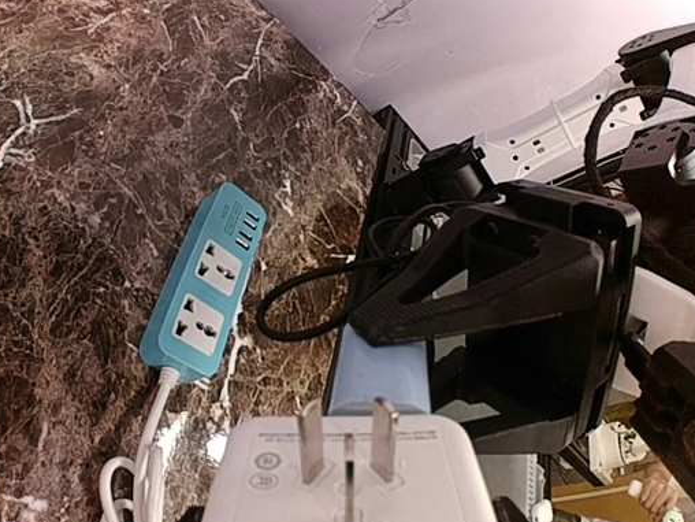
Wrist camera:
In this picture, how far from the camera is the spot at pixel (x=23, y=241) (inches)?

10.0in.

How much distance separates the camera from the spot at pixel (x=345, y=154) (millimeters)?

584mm.

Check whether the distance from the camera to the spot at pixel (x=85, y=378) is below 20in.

Yep.

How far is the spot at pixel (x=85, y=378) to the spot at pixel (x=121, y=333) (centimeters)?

4.1cm.

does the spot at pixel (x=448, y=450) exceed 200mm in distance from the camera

Nope.

